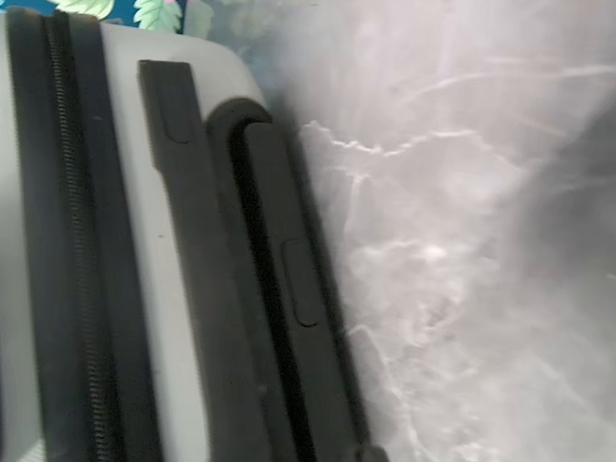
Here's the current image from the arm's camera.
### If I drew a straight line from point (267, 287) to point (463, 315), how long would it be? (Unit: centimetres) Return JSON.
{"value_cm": 9.2}

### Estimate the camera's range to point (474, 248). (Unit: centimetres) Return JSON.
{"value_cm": 14.2}

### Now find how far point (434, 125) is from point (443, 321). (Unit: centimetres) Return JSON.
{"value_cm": 6.7}

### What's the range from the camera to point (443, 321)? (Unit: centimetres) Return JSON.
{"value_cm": 16.0}

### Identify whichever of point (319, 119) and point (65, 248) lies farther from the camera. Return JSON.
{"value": "point (319, 119)"}

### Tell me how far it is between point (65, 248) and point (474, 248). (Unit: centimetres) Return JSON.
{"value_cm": 14.2}

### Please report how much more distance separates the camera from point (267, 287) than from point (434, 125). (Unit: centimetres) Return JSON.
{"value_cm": 5.4}

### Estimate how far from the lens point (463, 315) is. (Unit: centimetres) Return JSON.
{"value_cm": 15.0}

